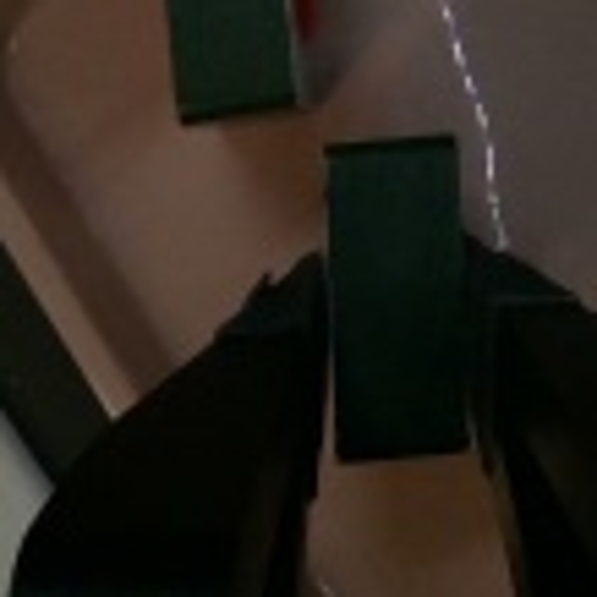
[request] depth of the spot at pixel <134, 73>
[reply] ~176 millimeters
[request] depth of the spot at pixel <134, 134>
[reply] ~177 millimeters
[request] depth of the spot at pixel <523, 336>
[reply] ~106 millimeters
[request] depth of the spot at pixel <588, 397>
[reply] ~91 millimeters
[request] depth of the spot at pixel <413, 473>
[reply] ~182 millimeters
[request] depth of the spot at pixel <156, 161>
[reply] ~178 millimeters
